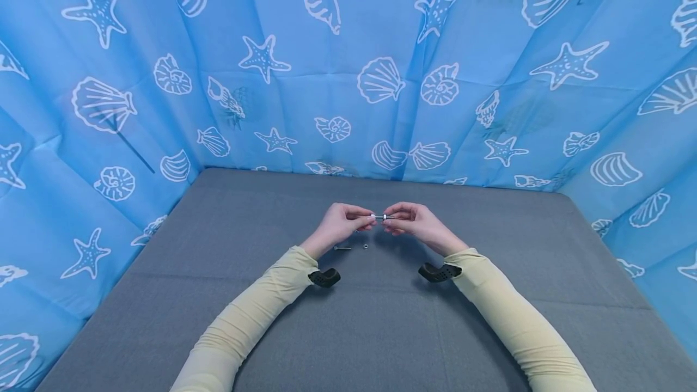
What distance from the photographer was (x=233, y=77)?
1.768ft

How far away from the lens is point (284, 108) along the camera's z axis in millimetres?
569

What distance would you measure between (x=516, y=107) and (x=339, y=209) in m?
0.432

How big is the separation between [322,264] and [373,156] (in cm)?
31.7

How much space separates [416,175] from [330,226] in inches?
13.70

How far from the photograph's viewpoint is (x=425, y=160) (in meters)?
0.635

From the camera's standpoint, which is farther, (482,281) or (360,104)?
(360,104)

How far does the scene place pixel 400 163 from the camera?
65.3 centimetres

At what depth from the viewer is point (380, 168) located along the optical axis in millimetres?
676

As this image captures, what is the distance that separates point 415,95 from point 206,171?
606mm

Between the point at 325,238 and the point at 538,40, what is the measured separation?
0.497 m

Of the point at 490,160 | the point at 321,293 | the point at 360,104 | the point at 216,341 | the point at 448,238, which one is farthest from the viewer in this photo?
the point at 490,160

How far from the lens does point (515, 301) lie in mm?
368

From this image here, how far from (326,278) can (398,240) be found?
210 mm

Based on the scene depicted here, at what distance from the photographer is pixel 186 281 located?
50.1 cm

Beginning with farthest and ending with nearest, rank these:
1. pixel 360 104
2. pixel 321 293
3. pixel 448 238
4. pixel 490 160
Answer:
pixel 490 160
pixel 360 104
pixel 321 293
pixel 448 238

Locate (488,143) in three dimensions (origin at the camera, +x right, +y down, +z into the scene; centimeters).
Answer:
(33.7, -13.3, 60.4)

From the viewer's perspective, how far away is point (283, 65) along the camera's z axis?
1.589 feet

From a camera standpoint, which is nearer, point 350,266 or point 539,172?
point 350,266

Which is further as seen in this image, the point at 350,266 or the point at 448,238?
the point at 350,266

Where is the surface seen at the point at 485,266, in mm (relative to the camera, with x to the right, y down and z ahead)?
(217, 122, 397)

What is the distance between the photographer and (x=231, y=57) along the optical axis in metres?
0.505

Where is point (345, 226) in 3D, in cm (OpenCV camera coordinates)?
(0.3, 6.3, 46.1)
